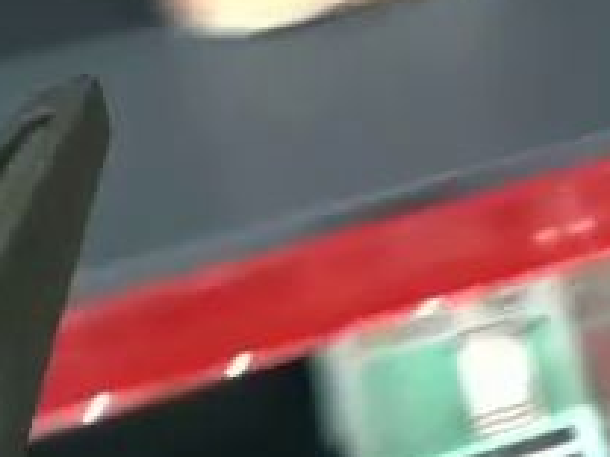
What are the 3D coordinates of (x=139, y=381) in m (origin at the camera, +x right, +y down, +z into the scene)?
(-0.060, 0.056, 0.377)

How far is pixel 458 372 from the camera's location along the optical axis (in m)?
0.705

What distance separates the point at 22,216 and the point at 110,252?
10.25 inches

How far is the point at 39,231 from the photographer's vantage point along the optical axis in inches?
4.25

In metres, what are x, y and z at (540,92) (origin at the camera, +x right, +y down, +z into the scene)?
(0.098, -0.056, 0.393)

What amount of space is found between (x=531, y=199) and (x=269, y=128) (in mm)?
110

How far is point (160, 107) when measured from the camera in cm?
41.9

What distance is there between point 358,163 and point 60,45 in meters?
0.168

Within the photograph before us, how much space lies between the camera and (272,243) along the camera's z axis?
1.181 feet

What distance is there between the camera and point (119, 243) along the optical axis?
1.193 ft

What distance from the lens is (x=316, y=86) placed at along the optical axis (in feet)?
1.368

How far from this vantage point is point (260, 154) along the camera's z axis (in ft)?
1.277

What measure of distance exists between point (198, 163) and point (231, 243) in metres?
0.047

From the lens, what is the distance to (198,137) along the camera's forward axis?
1.318ft

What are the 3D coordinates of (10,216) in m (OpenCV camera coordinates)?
(-0.029, -0.001, 0.102)

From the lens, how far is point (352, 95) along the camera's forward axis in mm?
409
